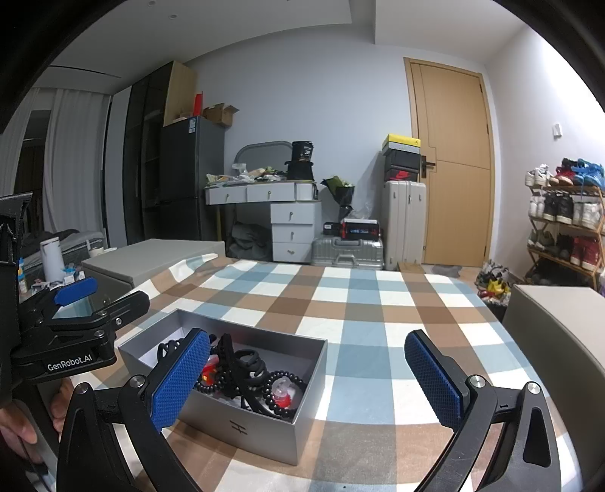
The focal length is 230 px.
The range from the camera to the point at <167, 279> is 18.4 inches.
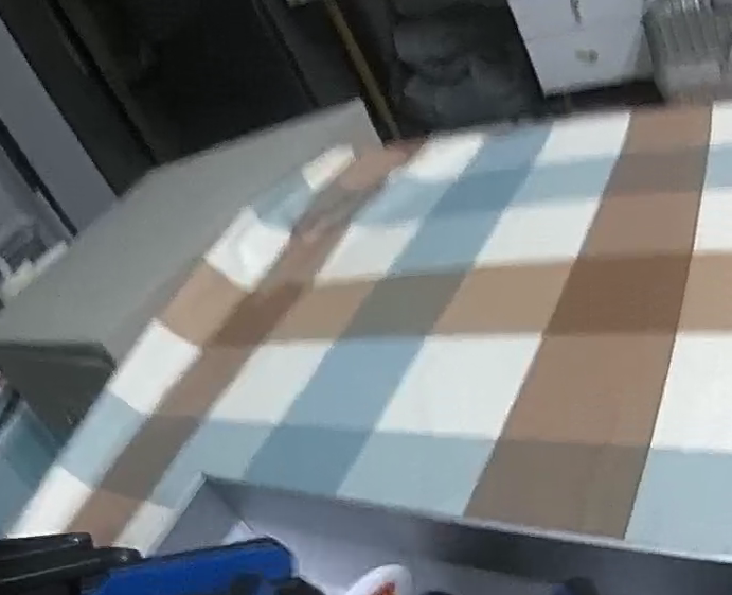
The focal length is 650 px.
The range from the camera to the point at <678, 437> is 8.4 inches.
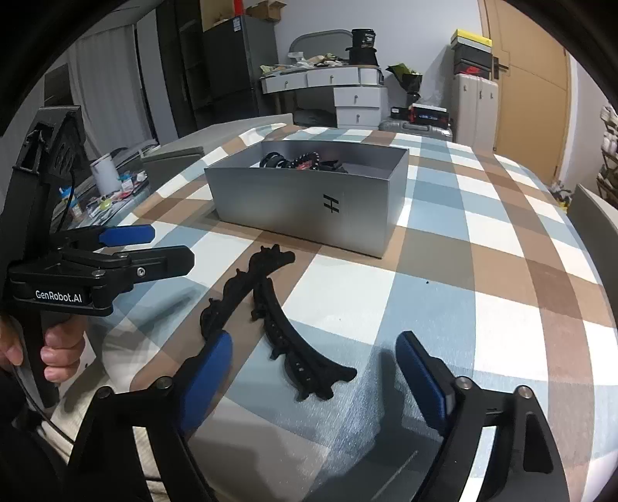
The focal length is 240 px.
The range from the camera to the point at <244, 455> is 3.4 inches.
